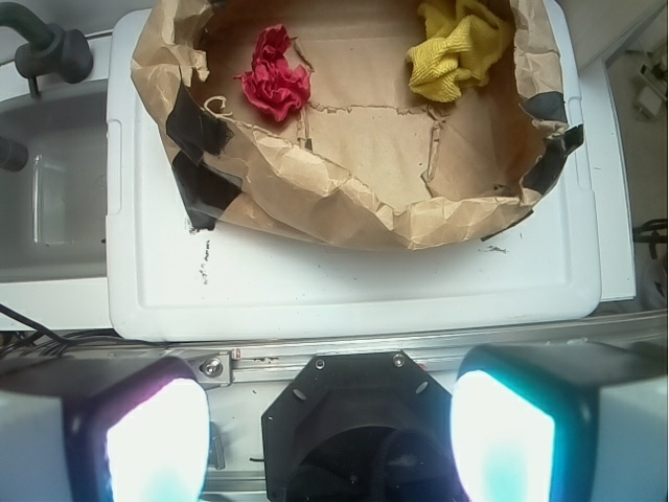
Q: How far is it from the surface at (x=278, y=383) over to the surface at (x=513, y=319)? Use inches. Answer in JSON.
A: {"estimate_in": 7.9}
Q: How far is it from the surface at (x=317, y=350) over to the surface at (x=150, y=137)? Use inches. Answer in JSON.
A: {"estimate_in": 9.0}
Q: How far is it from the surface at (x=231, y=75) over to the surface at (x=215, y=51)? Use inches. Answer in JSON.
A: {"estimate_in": 1.0}
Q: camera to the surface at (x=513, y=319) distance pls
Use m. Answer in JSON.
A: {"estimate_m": 0.277}
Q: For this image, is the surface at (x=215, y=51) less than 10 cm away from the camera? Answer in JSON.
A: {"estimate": false}
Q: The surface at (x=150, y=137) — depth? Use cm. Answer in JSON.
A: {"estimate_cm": 28.7}
